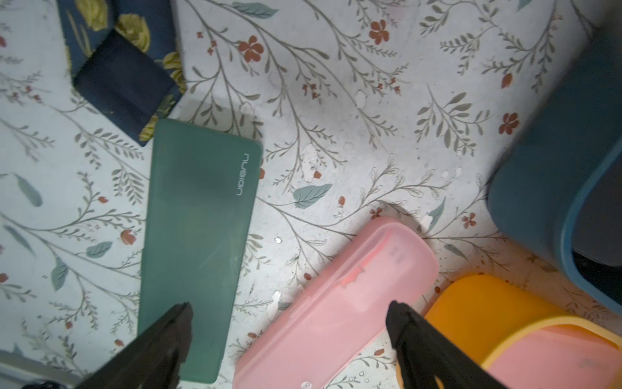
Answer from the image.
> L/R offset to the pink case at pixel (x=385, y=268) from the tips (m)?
Right by 0.07 m
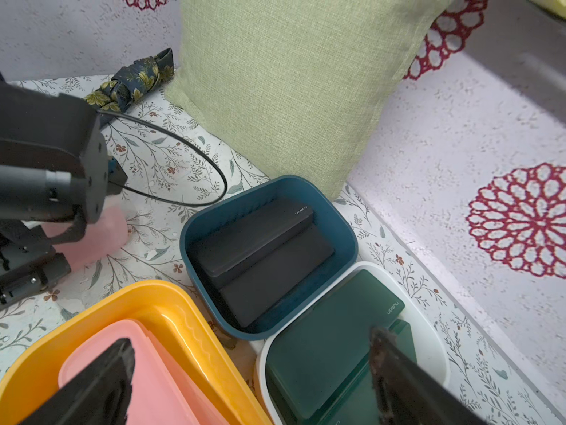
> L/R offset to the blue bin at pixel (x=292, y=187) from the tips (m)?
Right by 0.07 m
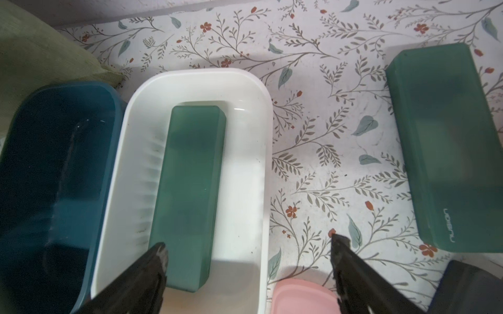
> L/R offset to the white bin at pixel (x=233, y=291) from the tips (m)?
Left by 0.02 m
